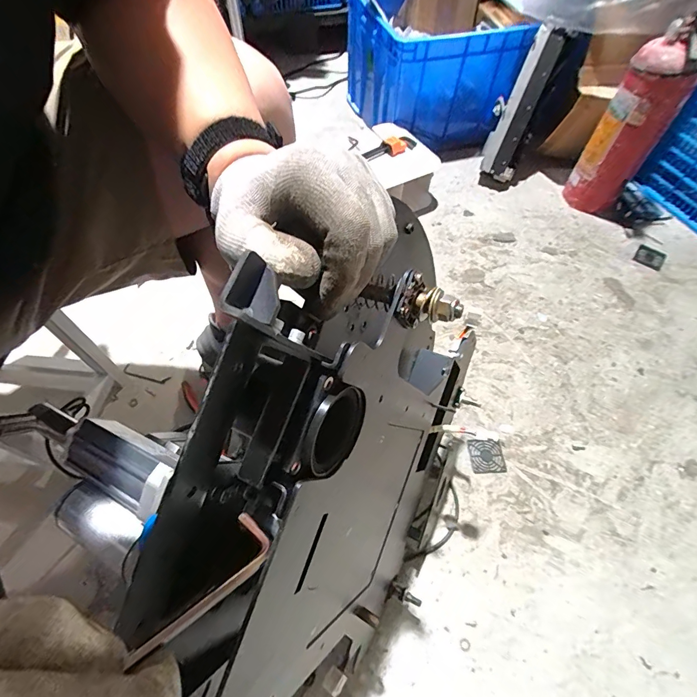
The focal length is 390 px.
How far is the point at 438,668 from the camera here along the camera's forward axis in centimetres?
54.3

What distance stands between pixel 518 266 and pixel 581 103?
444mm

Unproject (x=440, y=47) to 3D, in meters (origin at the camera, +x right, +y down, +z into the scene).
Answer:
(0.230, -0.755, 0.982)

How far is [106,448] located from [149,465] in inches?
1.47

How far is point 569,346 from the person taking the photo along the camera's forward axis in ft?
2.786

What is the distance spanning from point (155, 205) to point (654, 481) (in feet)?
2.886

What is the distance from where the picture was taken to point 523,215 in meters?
1.063

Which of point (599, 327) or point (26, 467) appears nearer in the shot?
point (26, 467)

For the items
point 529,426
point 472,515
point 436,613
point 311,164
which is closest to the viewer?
point 311,164

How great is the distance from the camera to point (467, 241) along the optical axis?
102.9 centimetres

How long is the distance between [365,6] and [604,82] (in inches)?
25.04

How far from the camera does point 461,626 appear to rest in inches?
22.47

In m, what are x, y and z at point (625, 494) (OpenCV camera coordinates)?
(0.481, 0.253, 0.678)

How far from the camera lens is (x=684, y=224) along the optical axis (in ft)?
3.535

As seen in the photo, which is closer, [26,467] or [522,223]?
[26,467]

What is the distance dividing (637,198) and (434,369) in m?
1.048

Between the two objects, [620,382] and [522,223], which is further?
[522,223]

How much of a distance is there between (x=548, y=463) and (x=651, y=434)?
0.216 m

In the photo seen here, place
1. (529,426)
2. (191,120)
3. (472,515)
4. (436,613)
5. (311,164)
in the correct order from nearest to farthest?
(311,164) → (191,120) → (436,613) → (472,515) → (529,426)

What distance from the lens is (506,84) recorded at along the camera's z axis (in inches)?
41.30

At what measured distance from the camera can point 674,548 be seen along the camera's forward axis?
2.080 ft

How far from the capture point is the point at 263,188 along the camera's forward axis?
198 mm

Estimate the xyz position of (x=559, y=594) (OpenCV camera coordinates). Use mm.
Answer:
(322, 376, 597)
